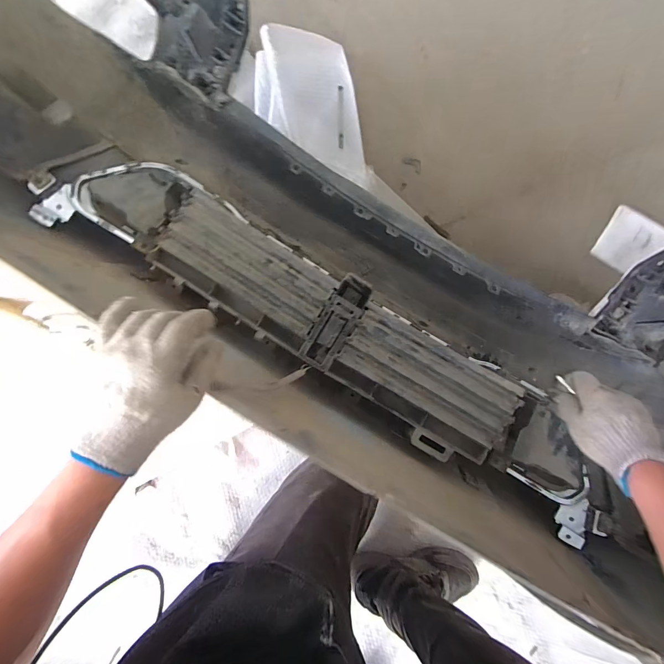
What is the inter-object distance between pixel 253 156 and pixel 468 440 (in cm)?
68.3

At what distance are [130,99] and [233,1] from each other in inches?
10.59

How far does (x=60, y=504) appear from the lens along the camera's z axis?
27.3 cm

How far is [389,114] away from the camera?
80.4 centimetres

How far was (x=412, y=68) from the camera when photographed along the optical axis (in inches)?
31.38

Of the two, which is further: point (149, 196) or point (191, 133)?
point (191, 133)

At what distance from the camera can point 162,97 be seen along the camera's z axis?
69.0 cm

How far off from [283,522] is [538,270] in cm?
75.8

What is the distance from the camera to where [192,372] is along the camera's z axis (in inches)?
12.41

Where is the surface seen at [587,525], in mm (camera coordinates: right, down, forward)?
(460, 348, 621)

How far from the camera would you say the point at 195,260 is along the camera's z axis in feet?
1.93

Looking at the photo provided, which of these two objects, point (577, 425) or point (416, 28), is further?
point (416, 28)

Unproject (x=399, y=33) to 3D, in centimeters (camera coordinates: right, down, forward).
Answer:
(15.7, -69.0, 79.7)

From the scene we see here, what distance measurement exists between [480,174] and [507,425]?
547 millimetres

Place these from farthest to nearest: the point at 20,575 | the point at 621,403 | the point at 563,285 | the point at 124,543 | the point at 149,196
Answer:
the point at 563,285
the point at 124,543
the point at 149,196
the point at 621,403
the point at 20,575

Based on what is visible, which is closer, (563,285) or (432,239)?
(432,239)

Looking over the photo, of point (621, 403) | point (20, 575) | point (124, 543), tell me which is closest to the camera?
point (20, 575)

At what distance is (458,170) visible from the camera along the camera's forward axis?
782 millimetres

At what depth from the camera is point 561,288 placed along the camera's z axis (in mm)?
806

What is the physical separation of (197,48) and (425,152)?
0.49 metres

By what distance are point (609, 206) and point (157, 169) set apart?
3.340ft

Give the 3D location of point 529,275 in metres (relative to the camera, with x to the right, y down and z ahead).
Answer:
(0.462, -0.132, 0.809)

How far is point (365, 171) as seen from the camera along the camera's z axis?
0.77 meters
